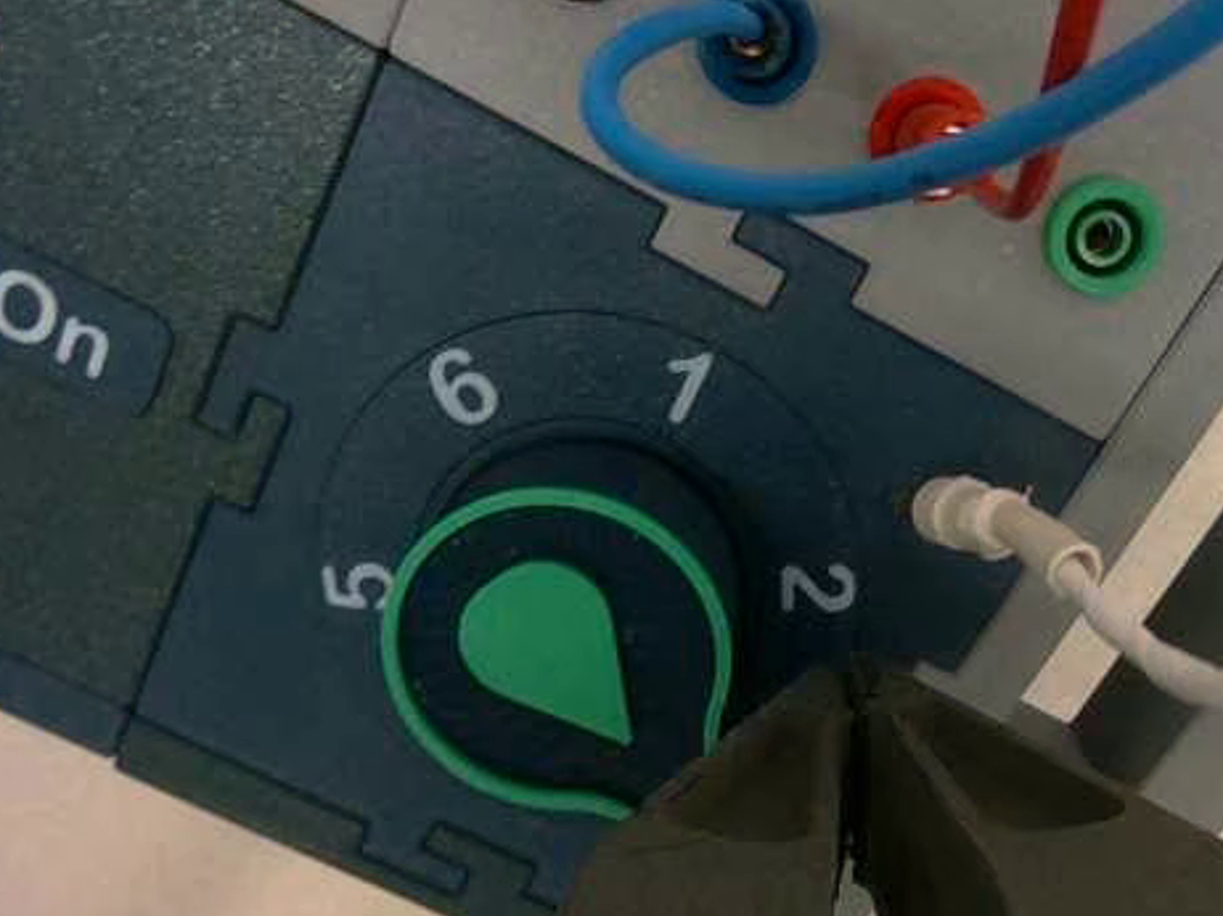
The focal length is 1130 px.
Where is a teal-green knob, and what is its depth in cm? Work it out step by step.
Pixel: (562, 652)
Edges: (558, 446), (558, 811)
Size in pixels = 811 - 446 = 365 px
Actual size ~ 4.4 cm
Distance from the camera = focal length * actual size / size in pixels = 1130 * 4.4 / 365 = 13.6 cm
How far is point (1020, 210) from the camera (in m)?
0.133
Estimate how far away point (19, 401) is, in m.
0.145
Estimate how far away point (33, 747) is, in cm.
26.3
